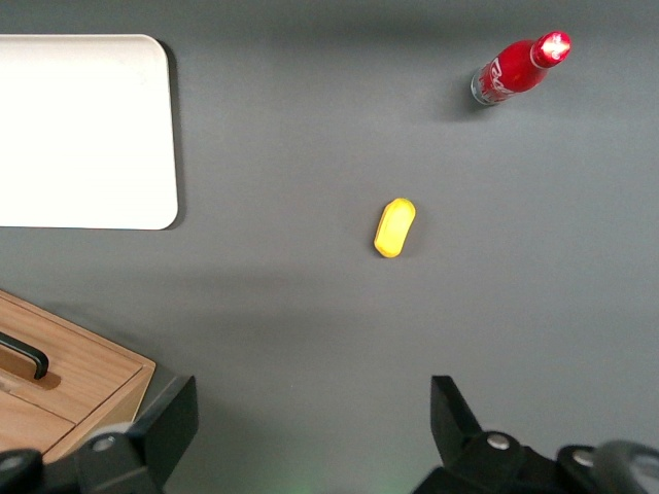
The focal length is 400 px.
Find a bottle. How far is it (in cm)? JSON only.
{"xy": [520, 66], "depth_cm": 38.7}
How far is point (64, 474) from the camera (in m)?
0.094
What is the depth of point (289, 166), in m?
0.561
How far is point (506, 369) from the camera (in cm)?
60.8
